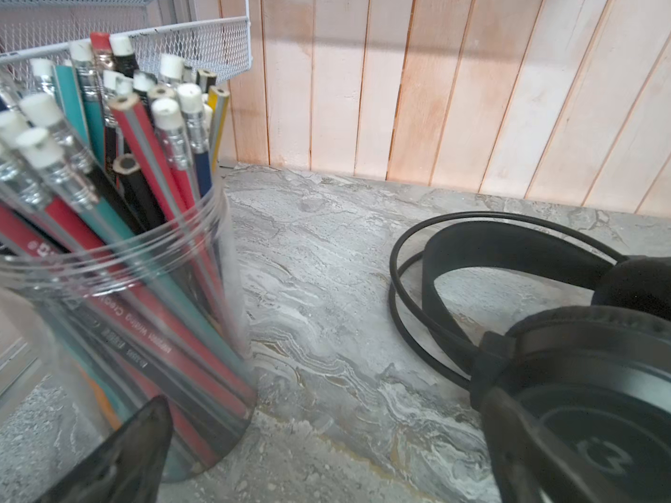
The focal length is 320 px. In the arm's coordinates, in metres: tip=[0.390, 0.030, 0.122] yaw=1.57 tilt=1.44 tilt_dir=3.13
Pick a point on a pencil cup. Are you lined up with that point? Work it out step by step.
Pencil cup: pixel (132, 319)
Where the gripper would land if lowered straight down: below the image
Offset right in the image: about -0.068 m
Offset up in the image: about 0.028 m
Image right, in the arm's axes = (cos(yaw), sin(yaw)) = (cos(1.57), sin(1.57)) = (0.001, 1.000)
Image up, in the arm's axes = (-sin(yaw), cos(yaw)) = (-1.000, 0.001)
Move = offset right * image right + offset up * image up = -0.068 * (0.001, 1.000) + 0.028 * (-1.000, 0.001) = (-0.028, -0.068) m
New position = tip + move = (0.390, 0.030) + (-0.028, -0.068) = (0.362, -0.038) m
Distance to move = sqrt((-0.028)^2 + (-0.068)^2) = 0.074 m
Lined up (within 0.02 m)? 0.074 >= 0.02, so no
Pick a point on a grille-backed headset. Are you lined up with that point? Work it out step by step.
Grille-backed headset: pixel (652, 374)
Where the gripper would land if lowered straight down: below the image
Offset right in the image: about 0.129 m
Offset up in the image: about 0.021 m
Image right, in the arm's axes = (cos(yaw), sin(yaw)) = (cos(1.57), sin(1.57)) = (0.001, 1.000)
Image up, in the arm's axes = (-sin(yaw), cos(yaw)) = (-1.000, 0.001)
Move = offset right * image right + offset up * image up = 0.129 * (0.001, 1.000) + 0.021 * (-1.000, 0.001) = (-0.021, 0.129) m
New position = tip + move = (0.390, 0.030) + (-0.021, 0.129) = (0.369, 0.159) m
Distance to move = sqrt((-0.021)^2 + 0.129^2) = 0.131 m
Lined up (within 0.02 m)? 0.131 >= 0.02, so no
